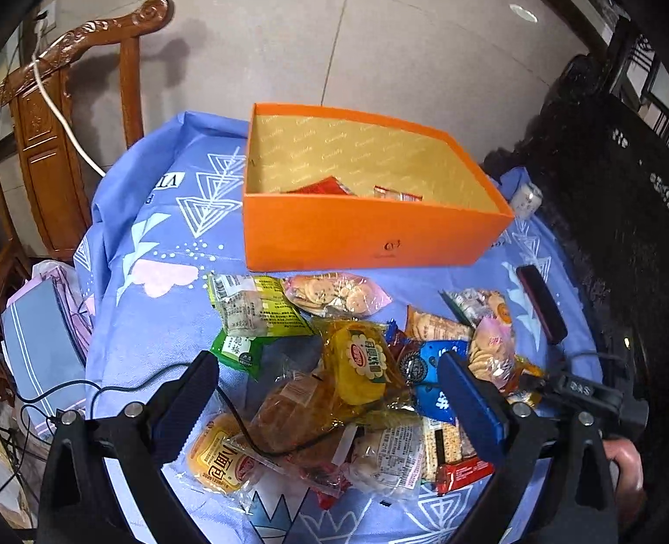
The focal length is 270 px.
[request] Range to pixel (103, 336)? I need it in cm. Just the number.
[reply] 25.5
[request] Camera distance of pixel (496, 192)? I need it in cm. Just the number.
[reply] 32.2
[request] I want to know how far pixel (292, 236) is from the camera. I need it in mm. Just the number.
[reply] 256
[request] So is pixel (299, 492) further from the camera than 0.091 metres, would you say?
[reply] Yep
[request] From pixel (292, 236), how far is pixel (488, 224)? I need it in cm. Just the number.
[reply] 24.1
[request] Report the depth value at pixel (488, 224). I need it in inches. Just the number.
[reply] 11.6
